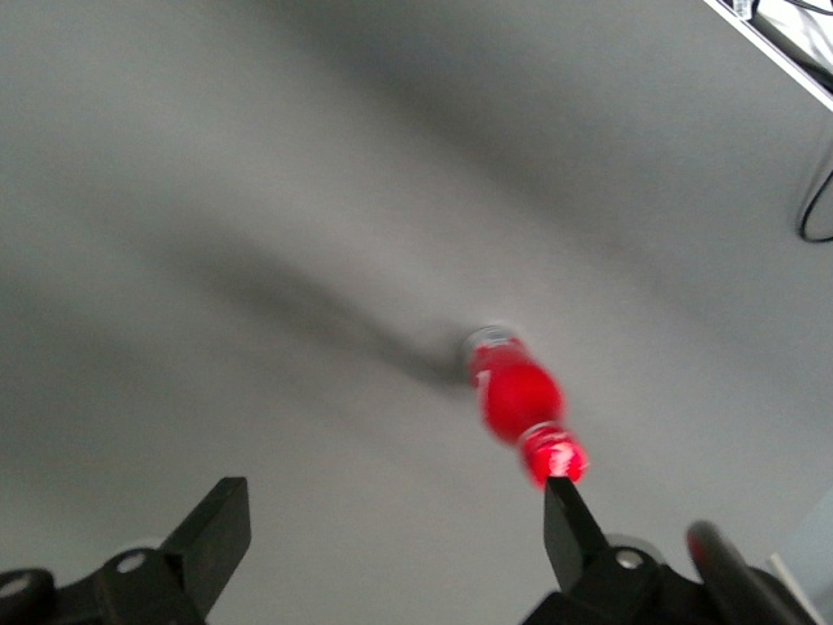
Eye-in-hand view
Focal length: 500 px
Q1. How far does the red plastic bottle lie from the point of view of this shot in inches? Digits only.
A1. 10.8

